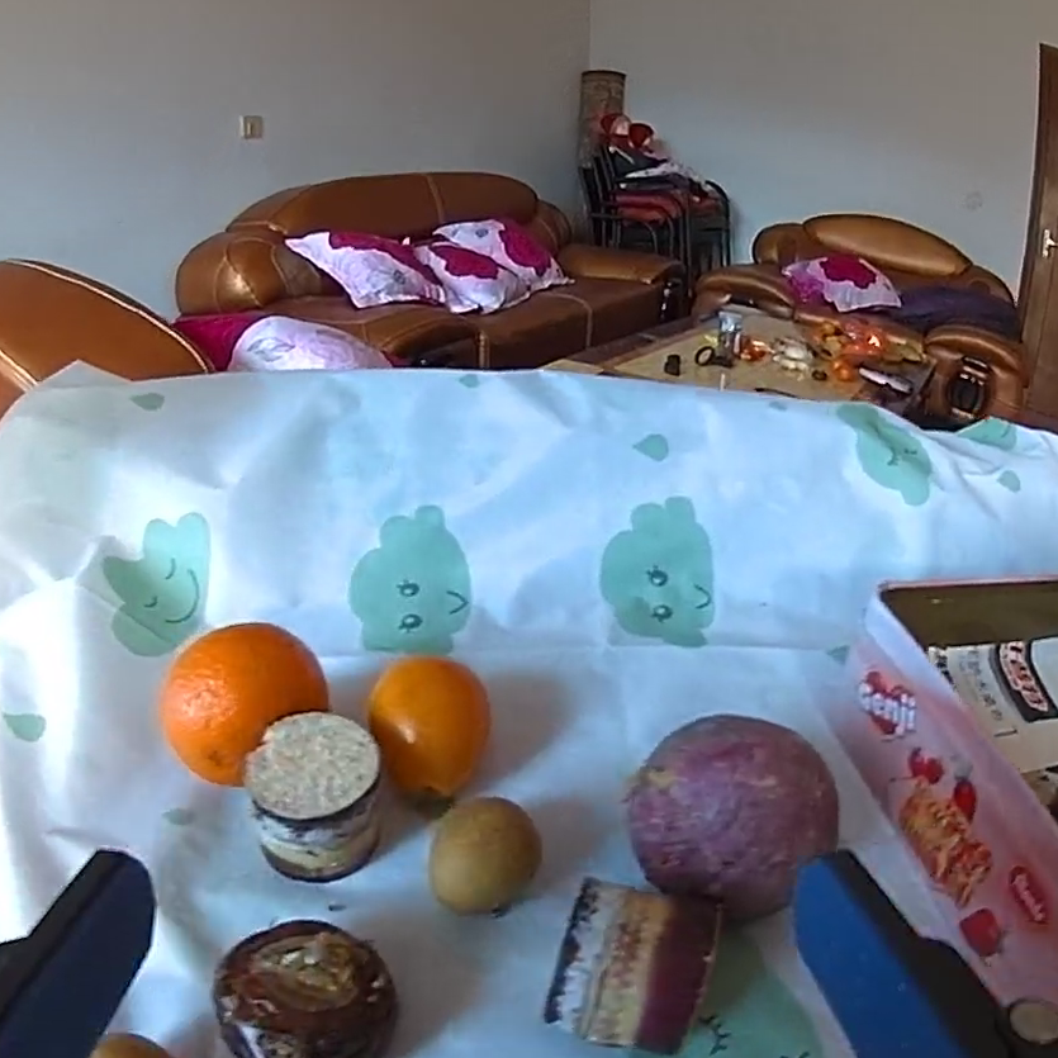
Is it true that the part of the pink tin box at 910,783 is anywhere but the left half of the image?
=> yes
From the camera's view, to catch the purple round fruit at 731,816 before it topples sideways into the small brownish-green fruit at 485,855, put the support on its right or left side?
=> left
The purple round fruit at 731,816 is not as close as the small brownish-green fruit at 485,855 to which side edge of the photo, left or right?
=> left
